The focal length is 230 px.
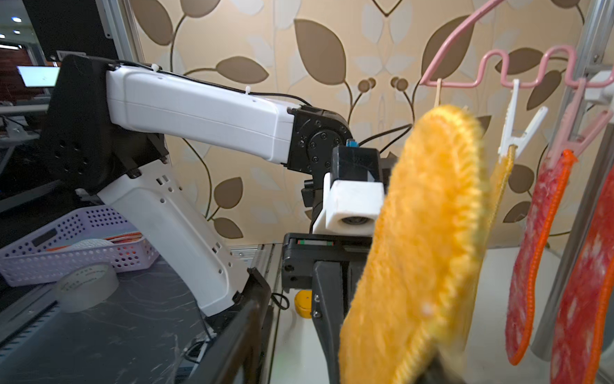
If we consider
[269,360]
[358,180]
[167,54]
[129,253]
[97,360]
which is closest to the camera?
[358,180]

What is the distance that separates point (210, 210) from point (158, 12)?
0.447m

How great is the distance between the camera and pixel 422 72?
1.726 feet

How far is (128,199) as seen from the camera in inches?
11.46

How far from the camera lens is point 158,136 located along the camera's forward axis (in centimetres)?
32.3

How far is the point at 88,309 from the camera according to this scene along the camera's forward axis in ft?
1.833

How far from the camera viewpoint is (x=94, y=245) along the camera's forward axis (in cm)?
62.2

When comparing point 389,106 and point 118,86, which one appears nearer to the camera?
point 118,86

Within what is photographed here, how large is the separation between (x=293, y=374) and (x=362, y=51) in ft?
1.996

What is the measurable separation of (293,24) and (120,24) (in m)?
0.361

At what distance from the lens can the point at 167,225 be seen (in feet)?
1.004

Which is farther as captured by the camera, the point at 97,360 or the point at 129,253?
the point at 129,253

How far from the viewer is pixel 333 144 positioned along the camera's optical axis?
24.6cm

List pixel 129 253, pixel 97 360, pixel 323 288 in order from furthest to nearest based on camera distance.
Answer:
pixel 129 253 > pixel 97 360 > pixel 323 288

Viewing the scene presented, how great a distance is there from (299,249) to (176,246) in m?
0.201

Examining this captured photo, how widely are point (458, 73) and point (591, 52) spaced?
0.957ft

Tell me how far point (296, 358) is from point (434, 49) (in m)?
0.659

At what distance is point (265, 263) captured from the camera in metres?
0.634

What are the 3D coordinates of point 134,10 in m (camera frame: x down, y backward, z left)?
(-0.365, -0.518, 0.370)

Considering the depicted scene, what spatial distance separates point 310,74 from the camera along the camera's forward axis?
0.542m

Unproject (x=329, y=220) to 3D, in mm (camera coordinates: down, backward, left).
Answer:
(17, -151, -15)

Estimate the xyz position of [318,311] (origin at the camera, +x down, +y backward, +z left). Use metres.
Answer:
(0.081, -0.174, -0.009)

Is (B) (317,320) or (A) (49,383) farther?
(A) (49,383)
